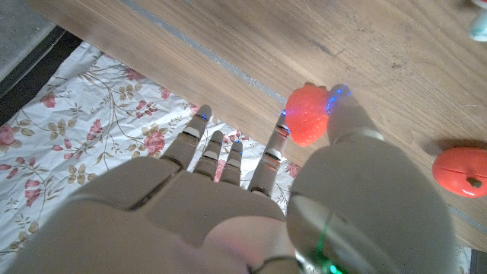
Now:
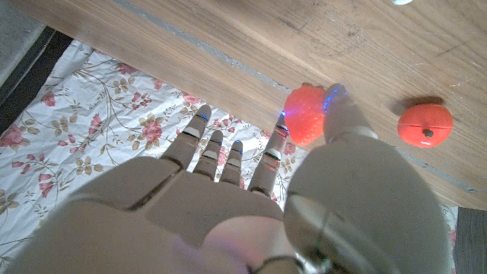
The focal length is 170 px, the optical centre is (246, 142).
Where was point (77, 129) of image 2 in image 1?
[75, 133]
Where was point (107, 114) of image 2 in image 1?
[109, 120]
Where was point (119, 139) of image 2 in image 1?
[118, 148]
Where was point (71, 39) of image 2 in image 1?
[81, 40]
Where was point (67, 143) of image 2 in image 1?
[62, 148]
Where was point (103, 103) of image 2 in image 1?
[106, 109]
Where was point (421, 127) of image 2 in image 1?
[465, 174]
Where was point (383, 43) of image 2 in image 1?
[433, 80]
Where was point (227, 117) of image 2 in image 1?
[235, 133]
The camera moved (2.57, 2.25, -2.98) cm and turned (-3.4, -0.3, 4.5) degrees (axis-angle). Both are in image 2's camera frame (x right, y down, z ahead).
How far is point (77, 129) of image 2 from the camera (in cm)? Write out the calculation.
Same point in image 1: (75, 133)
Lens distortion: small
Corrected for the turn = (75, 133) rotated by (3.4, 0.3, -4.5) degrees = (76, 136)
Disparity in y = 136 - 129 = 7 px, too small to triangulate
Depth ≈ 47.0 cm
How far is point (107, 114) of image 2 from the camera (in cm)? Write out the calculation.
Same point in image 1: (109, 120)
Lens distortion: small
Corrected for the turn = (109, 120) rotated by (3.4, 0.3, -4.5) degrees = (108, 121)
Disparity in y = 121 - 114 = 7 px, too small to triangulate
Depth ≈ 49.1 cm
